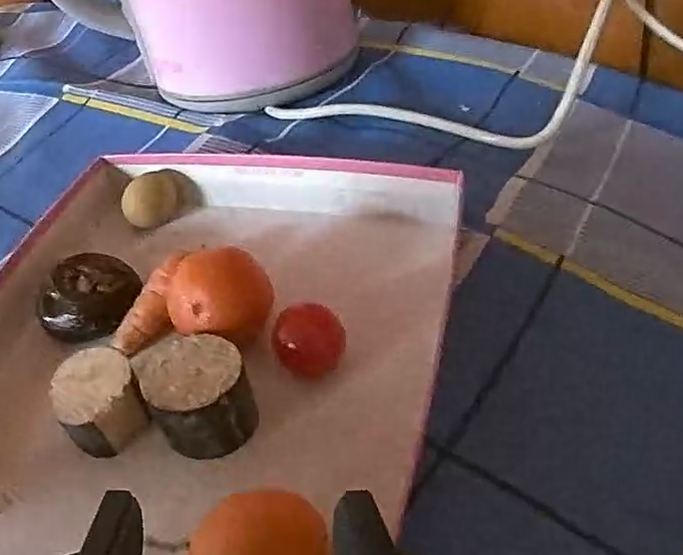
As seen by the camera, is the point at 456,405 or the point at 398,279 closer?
the point at 456,405

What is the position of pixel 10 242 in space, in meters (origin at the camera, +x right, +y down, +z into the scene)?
(-0.184, -0.023, 0.311)

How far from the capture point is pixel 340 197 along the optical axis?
28.0 centimetres

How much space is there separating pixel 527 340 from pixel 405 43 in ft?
0.880

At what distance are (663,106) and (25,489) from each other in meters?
0.405

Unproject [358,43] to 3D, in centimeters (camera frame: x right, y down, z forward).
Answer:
(1.7, -17.0, 42.6)

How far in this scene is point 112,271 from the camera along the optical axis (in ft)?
0.794

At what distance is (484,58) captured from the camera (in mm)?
396

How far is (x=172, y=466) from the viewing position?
0.645 ft

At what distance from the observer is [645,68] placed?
39.4cm

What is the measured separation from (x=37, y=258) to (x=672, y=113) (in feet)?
1.231

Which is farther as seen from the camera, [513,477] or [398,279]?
[398,279]

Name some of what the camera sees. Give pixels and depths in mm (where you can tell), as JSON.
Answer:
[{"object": "pale round fruit", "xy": [148, 197], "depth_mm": 284}, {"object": "worktop", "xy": [600, 365], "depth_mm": 222}, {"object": "small carrot", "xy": [148, 306], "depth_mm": 233}, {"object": "little red tomato-like fruit", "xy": [309, 338], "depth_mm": 209}, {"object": "shallow pink-rimmed white tray", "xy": [426, 344]}]

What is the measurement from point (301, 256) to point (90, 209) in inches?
4.55

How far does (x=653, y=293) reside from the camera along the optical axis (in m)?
0.246

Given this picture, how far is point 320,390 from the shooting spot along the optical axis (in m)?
0.216

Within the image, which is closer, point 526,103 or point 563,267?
point 563,267

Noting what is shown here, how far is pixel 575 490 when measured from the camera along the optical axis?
188 millimetres
